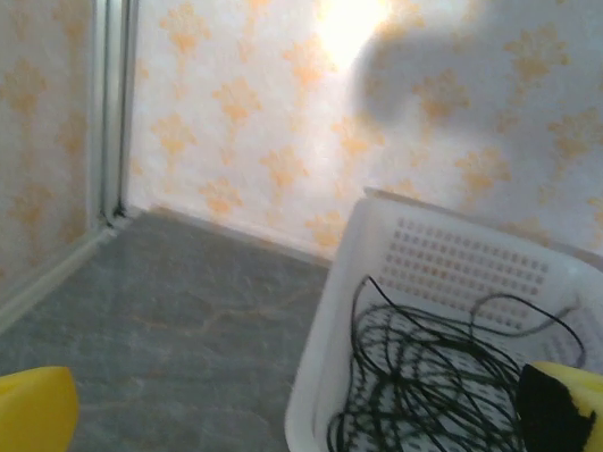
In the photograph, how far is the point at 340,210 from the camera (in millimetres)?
541

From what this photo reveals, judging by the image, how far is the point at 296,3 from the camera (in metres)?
0.45

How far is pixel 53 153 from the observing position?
0.47m

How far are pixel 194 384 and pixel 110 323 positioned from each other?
98 millimetres

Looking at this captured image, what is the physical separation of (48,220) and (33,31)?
203 mm

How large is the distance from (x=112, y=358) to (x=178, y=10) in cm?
36.4

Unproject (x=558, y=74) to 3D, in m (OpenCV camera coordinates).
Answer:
(0.249, -0.147, 0.436)

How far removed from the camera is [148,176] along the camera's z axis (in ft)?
1.88

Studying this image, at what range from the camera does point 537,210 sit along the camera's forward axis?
0.50 meters

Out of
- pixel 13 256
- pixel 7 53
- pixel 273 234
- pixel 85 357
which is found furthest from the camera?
pixel 273 234

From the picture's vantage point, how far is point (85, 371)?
13.24 inches

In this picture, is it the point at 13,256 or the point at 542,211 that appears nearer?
the point at 13,256

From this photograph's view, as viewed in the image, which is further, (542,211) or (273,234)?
(273,234)

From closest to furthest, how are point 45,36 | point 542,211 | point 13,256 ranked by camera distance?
1. point 45,36
2. point 13,256
3. point 542,211

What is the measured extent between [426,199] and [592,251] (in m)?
0.19

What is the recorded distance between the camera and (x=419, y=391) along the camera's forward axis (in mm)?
382

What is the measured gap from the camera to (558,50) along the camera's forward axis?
0.43 metres

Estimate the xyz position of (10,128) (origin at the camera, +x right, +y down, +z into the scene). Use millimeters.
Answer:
(-270, -90, 403)

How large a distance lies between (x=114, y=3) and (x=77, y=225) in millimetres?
265

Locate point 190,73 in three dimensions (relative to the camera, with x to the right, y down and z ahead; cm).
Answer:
(-12.8, -17.5, 50.6)

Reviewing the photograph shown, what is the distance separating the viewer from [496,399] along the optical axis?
397 mm

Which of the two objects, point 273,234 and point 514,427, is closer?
point 514,427

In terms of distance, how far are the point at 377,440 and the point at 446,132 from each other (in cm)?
31.4
